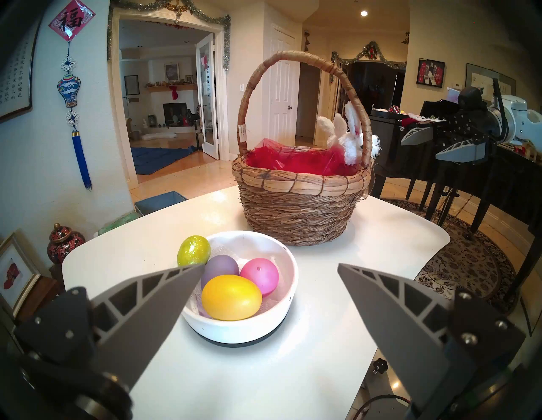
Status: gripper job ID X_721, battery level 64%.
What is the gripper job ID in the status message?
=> The gripper job ID is X_721.
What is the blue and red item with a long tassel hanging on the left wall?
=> A hanging ornament
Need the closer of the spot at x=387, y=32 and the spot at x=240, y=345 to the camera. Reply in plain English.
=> The spot at x=240, y=345 sits closer.
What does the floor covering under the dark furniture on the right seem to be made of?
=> It seems to be made of woven fabric, like a patterned rug.
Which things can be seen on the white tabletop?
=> A basket with a tall handle and a white bowl holding colourful eggs are on the tabletop.
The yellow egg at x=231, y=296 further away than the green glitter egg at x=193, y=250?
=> No.
